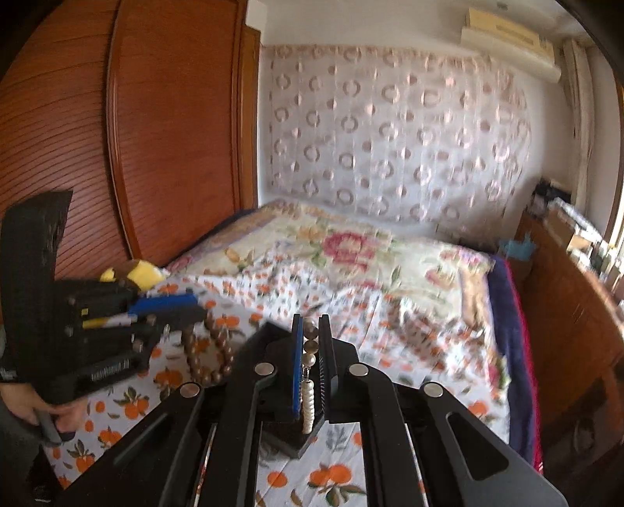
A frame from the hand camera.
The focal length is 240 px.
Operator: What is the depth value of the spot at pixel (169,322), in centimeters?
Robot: 14.3 centimeters.
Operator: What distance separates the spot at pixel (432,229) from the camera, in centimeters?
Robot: 186.9 centimeters.
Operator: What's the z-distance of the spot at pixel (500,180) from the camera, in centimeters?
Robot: 136.6 centimeters.
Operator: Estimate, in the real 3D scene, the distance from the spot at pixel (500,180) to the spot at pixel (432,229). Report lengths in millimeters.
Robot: 767 millimeters.
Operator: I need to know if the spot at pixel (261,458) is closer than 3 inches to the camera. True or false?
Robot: False.
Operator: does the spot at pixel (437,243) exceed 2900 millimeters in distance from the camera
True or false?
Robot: False.
